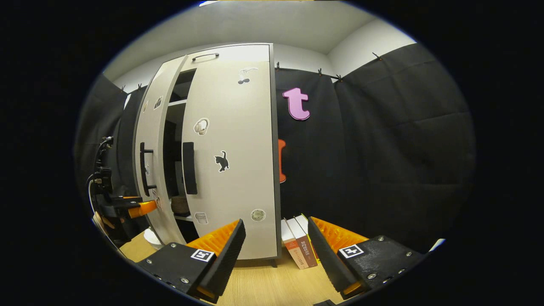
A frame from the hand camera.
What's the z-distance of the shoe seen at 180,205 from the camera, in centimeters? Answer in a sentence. Measured from the camera, the shoe seen at 180,205 is 36 cm away.
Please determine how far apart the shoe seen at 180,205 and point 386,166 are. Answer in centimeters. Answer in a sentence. In the real scene, the shoe seen at 180,205 and point 386,166 are separated by 107 cm, point to point.
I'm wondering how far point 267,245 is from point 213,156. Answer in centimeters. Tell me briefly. The 3D distance between point 213,156 and point 267,245 comes to 38 cm.
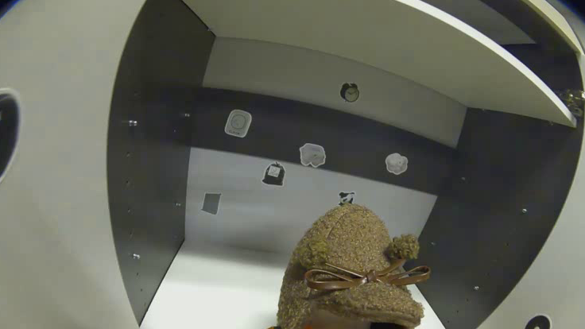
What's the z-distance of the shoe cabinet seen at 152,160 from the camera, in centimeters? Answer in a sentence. Measured from the camera, the shoe cabinet seen at 152,160 is 26 cm away.
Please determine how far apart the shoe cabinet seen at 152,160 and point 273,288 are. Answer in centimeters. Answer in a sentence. In the real scene, the shoe cabinet seen at 152,160 and point 273,288 are separated by 28 cm, point to point.
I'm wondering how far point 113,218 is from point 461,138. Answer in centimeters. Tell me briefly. The 3D distance between point 461,138 and point 113,218 comes to 60 cm.
